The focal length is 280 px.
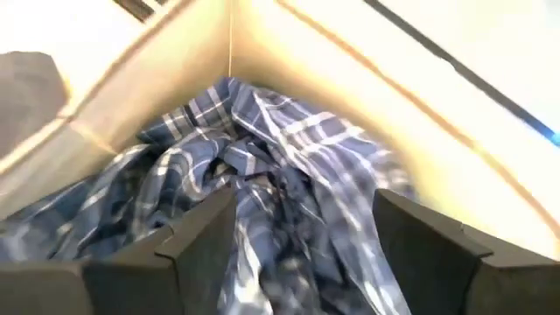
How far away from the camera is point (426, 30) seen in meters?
0.462

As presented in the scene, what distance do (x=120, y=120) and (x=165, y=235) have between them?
0.489 ft

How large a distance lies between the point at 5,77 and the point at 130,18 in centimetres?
15.7

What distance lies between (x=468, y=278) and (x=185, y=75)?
21.9cm

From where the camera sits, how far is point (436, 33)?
1.523 ft

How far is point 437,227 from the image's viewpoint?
2.85 inches

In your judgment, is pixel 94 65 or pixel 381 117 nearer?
pixel 381 117

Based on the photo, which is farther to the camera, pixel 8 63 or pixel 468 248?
pixel 8 63

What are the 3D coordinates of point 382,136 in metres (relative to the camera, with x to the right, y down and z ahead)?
(0.081, -0.016, 0.223)

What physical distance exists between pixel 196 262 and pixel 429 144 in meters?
0.189

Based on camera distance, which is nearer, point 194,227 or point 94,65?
point 194,227

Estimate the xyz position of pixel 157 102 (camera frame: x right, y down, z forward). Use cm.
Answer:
(-9.4, -4.1, 21.4)

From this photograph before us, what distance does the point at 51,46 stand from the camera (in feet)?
1.151

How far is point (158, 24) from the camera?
0.529 ft

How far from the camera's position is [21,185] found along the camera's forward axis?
0.490 feet

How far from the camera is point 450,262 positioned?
6.5 cm

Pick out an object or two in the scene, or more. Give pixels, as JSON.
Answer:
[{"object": "plaid shirt", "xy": [262, 166]}]

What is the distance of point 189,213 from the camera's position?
0.265 feet
